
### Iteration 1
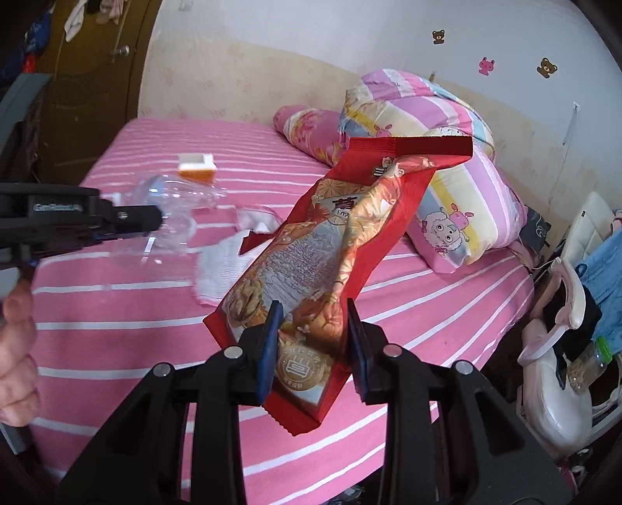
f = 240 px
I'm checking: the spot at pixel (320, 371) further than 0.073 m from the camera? yes

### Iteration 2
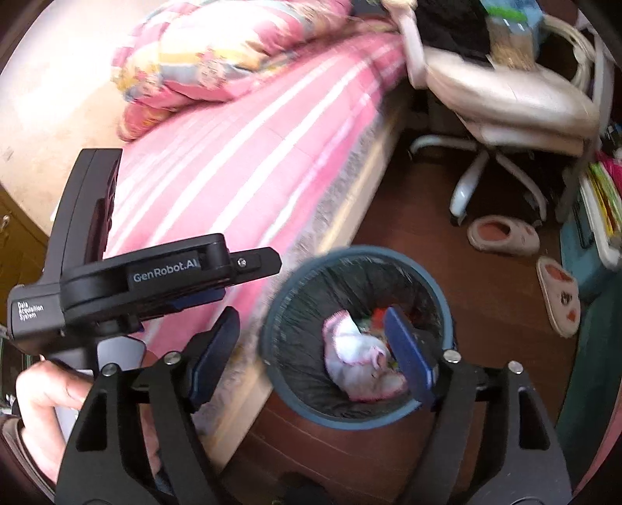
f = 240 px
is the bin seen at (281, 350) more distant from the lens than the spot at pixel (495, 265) no

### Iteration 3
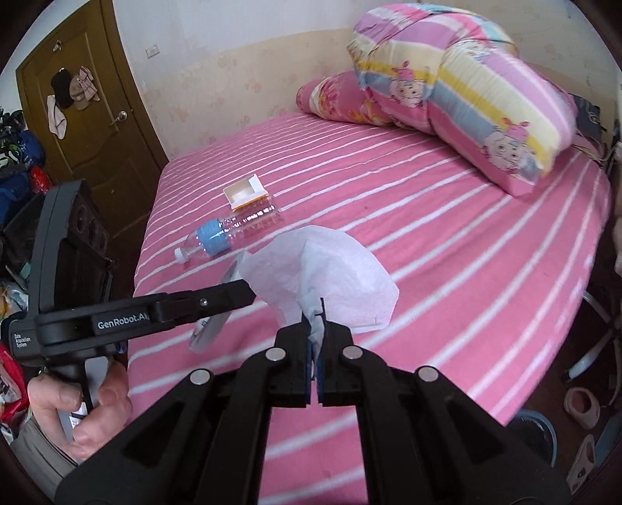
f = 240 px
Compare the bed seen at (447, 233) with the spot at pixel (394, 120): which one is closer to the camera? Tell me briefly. Closer: the bed seen at (447, 233)
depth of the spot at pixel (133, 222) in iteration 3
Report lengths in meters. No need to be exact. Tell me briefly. 1.37 m, roughly.

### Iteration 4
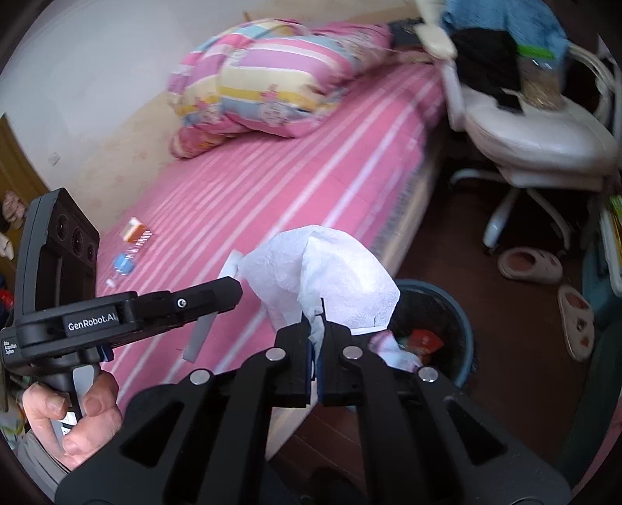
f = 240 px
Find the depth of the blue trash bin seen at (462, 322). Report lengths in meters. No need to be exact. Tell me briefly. Its depth is about 0.33 m.
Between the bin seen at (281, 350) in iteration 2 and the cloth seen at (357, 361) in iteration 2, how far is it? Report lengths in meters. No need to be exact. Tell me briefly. About 0.16 m apart.
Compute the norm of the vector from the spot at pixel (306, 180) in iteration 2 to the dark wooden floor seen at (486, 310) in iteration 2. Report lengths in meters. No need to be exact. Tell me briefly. Just about 0.54 m.
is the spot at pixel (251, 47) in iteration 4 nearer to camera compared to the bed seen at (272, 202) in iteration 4 no
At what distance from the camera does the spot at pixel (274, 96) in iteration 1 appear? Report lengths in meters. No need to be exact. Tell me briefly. That's 1.41 m.
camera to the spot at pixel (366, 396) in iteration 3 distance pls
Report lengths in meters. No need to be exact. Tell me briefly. The camera is 0.06 m from the spot at pixel (366, 396) in iteration 3.
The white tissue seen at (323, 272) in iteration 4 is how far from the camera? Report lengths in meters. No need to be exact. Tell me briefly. It's 0.13 m away.
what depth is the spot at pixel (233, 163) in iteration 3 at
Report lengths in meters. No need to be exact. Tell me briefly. 0.76 m or so.
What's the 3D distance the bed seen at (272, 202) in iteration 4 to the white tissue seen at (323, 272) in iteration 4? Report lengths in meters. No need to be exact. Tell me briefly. Close to 0.33 m.
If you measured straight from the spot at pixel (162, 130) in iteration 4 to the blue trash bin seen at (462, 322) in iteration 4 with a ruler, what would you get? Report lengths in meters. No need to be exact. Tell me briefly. Looks like 2.11 m.
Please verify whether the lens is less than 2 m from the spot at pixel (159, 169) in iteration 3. yes
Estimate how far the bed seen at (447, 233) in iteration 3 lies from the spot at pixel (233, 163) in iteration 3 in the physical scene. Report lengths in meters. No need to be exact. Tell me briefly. The distance is about 0.69 m.
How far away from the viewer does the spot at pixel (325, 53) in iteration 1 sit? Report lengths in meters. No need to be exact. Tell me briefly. About 1.31 m.
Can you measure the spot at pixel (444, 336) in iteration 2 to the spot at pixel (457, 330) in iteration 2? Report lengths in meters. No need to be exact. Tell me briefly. Roughly 0.32 m in a straight line.
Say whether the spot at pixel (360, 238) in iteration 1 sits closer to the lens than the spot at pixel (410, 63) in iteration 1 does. yes
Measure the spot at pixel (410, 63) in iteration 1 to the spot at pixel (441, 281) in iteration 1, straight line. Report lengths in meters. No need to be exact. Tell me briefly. roughly 2.10 m
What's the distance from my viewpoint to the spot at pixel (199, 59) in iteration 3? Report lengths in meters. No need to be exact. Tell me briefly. I'd estimate 1.01 m.
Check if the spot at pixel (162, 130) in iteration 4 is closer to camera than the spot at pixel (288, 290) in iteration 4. no
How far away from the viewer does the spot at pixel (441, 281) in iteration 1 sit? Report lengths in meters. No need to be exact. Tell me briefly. Maybe 0.50 m.
